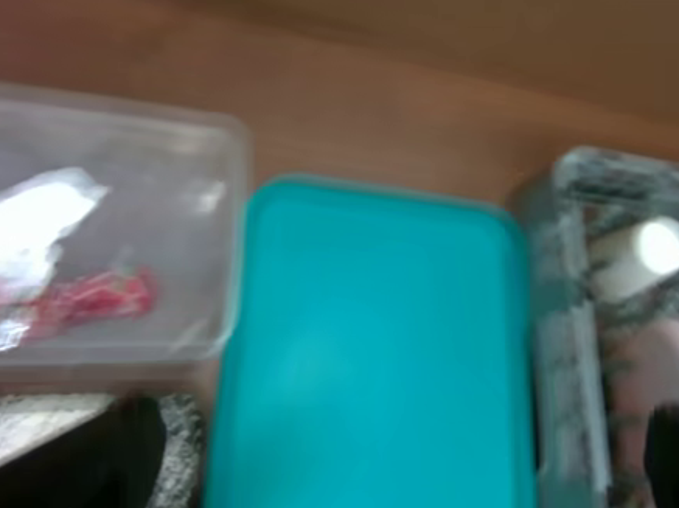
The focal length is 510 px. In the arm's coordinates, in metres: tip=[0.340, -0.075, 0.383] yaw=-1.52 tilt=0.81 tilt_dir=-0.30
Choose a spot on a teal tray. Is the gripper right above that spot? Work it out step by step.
Teal tray: pixel (372, 427)
Spot straight below the gripper: (252, 400)
Gap right in the image ≈ 0.111 m
Gap up in the image ≈ -0.025 m
Image right, in the arm's axes = (cos(yaw), sin(yaw)) = (cos(-1.52), sin(-1.52)) = (0.051, -0.999)
Image up, in the arm's axes = (-sin(yaw), cos(yaw)) = (0.999, 0.051)
Move = gap right × image right + gap up × image up = 0.111 × (0.051, -0.999) + (-0.025) × (0.999, 0.051) = (-0.019, -0.112) m
Target = tip + move = (0.340, -0.075) + (-0.019, -0.112) = (0.321, -0.187) m
Distance to move = √((-0.019)² + (-0.112)²) = 0.114 m
Lined up (within 0.02 m)? 0.114 ≥ 0.02, so no
